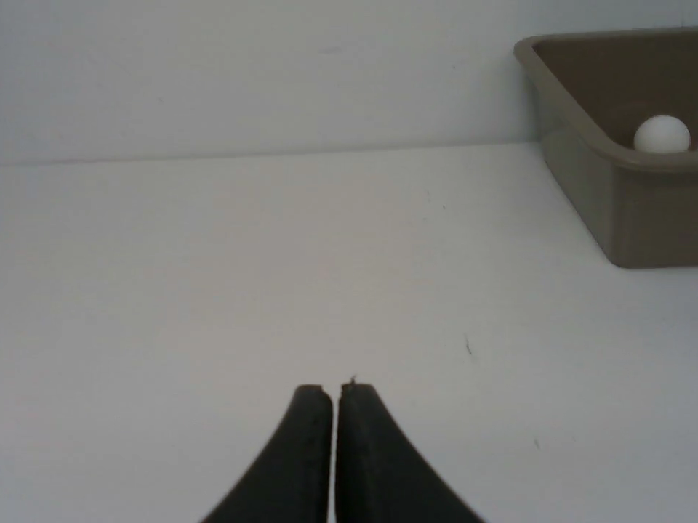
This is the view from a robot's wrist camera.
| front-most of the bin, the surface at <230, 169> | the bin |
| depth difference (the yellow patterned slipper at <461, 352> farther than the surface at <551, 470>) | not in view |
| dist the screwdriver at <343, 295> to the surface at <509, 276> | no screwdriver in view |
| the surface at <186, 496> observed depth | 29.2 centimetres |
